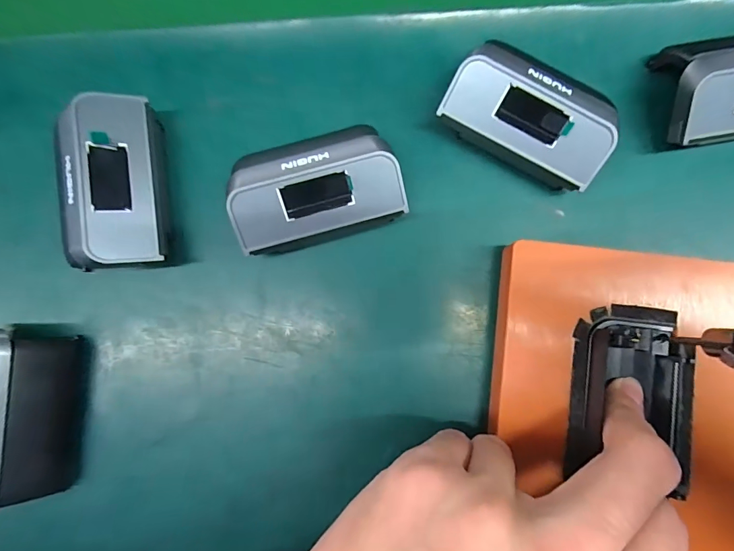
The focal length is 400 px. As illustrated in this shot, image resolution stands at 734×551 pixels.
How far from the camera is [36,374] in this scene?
0.574 feet

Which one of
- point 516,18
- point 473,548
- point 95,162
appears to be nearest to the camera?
point 473,548

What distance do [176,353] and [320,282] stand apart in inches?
2.96

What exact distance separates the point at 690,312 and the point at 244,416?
0.204 metres

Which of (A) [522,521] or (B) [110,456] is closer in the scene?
(A) [522,521]

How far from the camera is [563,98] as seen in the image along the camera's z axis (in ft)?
0.552

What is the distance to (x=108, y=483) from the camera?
185mm

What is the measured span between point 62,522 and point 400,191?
21.2 cm

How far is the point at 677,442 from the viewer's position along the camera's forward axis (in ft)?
0.534

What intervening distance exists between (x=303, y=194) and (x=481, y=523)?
0.444 feet

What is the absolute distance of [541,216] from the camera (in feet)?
0.631

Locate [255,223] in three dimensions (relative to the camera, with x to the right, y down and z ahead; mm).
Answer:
(-47, -22, 173)

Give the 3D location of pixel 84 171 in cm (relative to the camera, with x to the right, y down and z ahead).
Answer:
(-11.8, -4.3, 17.1)

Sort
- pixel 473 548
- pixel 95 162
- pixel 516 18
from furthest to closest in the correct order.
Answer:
pixel 516 18
pixel 95 162
pixel 473 548

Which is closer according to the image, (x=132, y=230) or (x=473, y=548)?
(x=473, y=548)

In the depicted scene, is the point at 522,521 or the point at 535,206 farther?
the point at 535,206

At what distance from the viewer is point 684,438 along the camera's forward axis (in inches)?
6.41

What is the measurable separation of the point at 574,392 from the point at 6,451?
0.235m

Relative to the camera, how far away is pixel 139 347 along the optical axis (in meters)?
0.189

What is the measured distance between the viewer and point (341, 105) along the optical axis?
19.4cm

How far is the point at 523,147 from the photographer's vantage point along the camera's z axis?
178mm

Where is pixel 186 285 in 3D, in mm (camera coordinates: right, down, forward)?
(-85, 5, 190)
